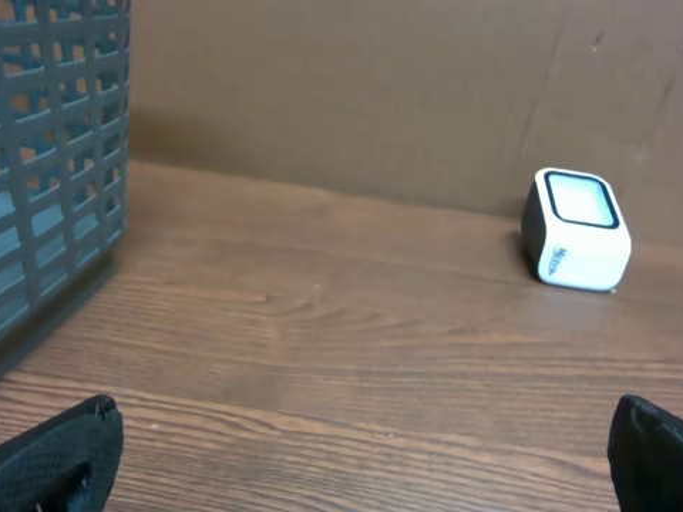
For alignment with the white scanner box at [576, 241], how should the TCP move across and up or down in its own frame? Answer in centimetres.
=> 21.5 centimetres right, 11.5 centimetres down.
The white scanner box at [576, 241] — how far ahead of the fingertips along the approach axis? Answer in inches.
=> 13.7 inches.
